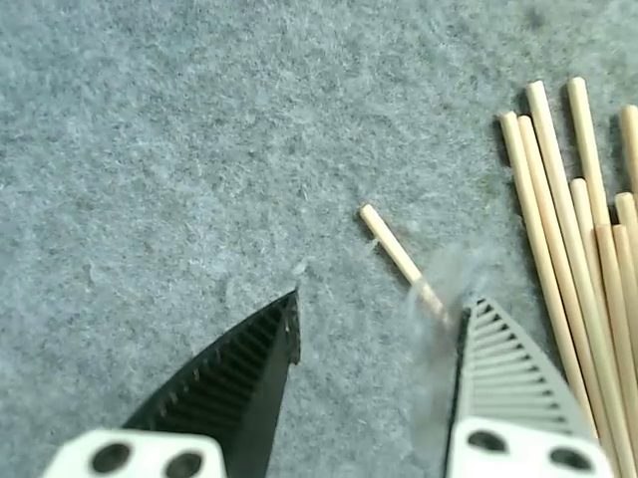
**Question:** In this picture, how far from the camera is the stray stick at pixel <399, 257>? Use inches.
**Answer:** 6.9 inches

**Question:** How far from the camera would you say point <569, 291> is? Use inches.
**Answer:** 7.0 inches

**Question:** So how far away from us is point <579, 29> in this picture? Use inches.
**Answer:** 6.4 inches

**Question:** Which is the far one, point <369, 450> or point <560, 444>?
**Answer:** point <369, 450>

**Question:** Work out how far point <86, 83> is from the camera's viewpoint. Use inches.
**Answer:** 6.3 inches

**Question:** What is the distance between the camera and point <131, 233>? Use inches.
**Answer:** 6.7 inches

